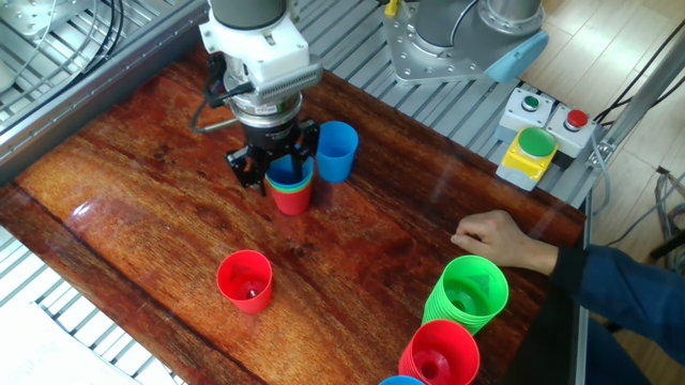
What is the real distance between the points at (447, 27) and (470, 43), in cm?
5.8
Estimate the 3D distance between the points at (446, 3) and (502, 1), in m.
0.134
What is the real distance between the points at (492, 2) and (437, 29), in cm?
15.4
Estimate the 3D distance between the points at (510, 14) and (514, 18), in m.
0.011
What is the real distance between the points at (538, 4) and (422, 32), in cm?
25.7
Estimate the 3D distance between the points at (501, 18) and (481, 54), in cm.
8.0
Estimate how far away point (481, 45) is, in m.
0.875
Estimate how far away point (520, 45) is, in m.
0.845
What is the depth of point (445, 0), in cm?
90.0
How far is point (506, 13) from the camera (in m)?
0.805
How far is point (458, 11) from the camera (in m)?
0.899
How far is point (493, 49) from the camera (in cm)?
86.3
